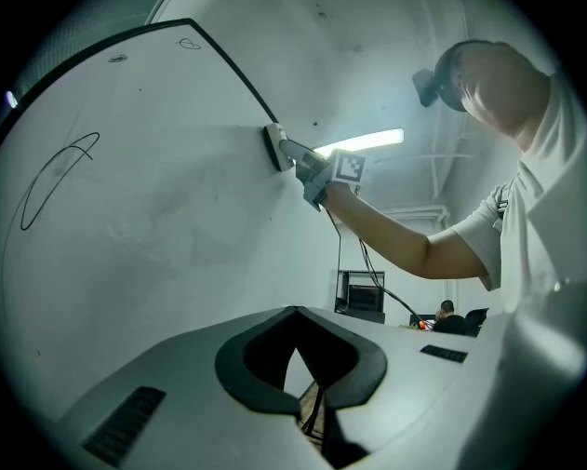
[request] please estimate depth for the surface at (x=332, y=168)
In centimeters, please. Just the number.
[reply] 26.4
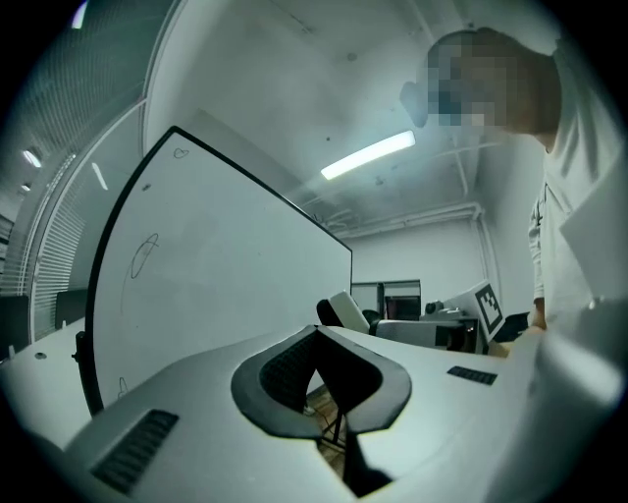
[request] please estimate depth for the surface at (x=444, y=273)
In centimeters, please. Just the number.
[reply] 204.3
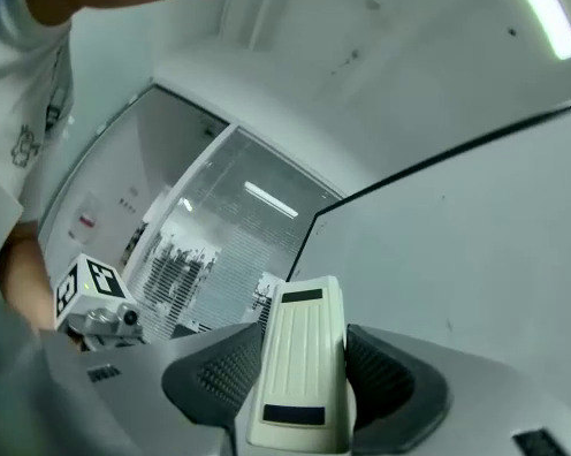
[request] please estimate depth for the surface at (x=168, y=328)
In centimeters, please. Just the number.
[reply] 83.8
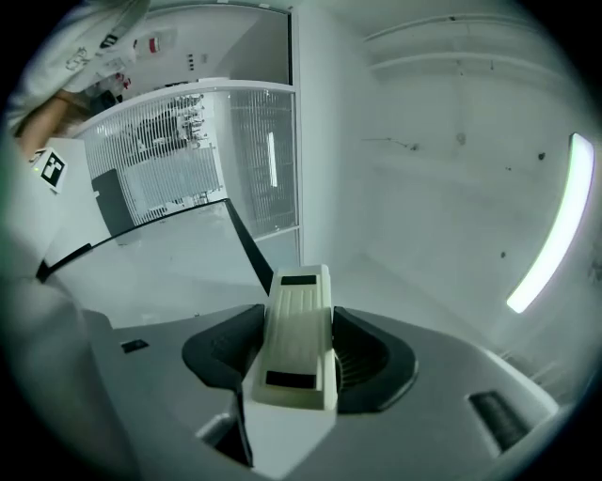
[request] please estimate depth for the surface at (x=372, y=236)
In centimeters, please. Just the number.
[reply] 225.4
